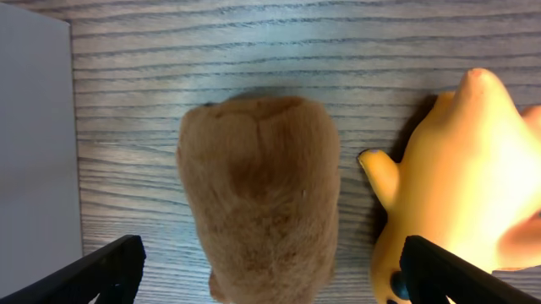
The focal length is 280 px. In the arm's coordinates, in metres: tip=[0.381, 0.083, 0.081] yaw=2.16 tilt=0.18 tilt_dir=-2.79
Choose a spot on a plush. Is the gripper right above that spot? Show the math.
Plush: pixel (258, 194)
Spot straight below the gripper: (266, 242)
Offset right in the picture ~ -0.004 m
Offset up in the picture ~ 0.017 m
Picture right, in the arm's axes = (cos(yaw), sin(yaw)) = (cos(2.16), sin(2.16)) = (-0.556, 0.831)
Picture up, in the arm's axes = (-sin(yaw), cos(yaw)) = (-0.831, -0.556)
Move = offset right * picture right + offset up * picture up = -0.004 * (-0.556, 0.831) + 0.017 * (-0.831, -0.556) = (-0.012, -0.013) m
New position = tip + move = (0.381, 0.083) + (-0.012, -0.013) = (0.369, 0.070) m
Length of the move = sqrt((-0.012)**2 + (-0.013)**2) = 0.018 m
Lined up (within 0.02 m)? 0.018 < 0.02, so yes
